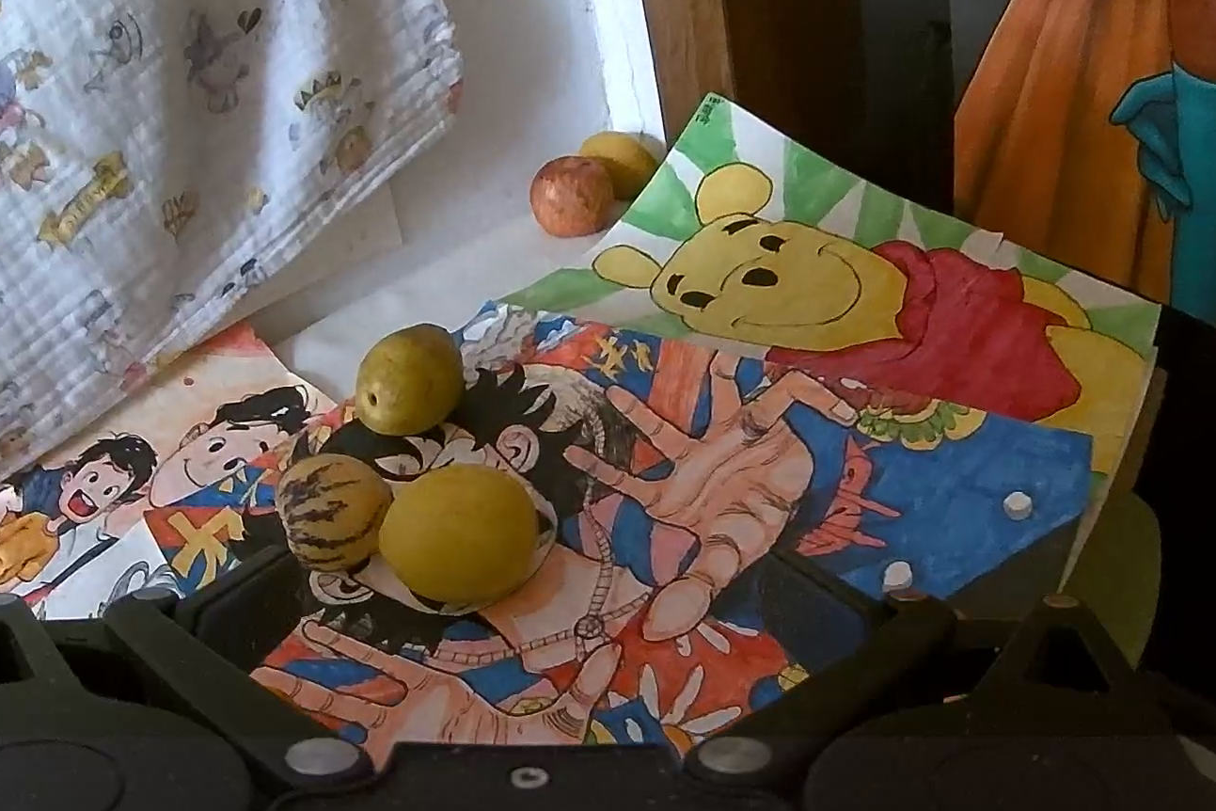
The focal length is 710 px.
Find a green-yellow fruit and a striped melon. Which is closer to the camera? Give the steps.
Green-yellow fruit: at (462, 527), depth ~ 25.5 cm
Striped melon: at (331, 498), depth ~ 28.5 cm
Compare the depths: 25.5 < 28.5
Closer to the camera: green-yellow fruit
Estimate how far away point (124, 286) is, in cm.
39.0
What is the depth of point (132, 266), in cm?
38.8
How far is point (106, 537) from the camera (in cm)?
35.7
